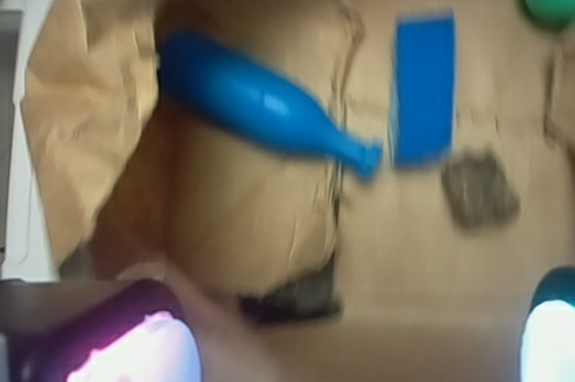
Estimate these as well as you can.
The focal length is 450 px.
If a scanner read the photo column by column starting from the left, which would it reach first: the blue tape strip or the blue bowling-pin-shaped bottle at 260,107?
the blue bowling-pin-shaped bottle
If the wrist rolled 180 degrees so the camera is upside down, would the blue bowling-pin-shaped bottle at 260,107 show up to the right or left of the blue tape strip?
right
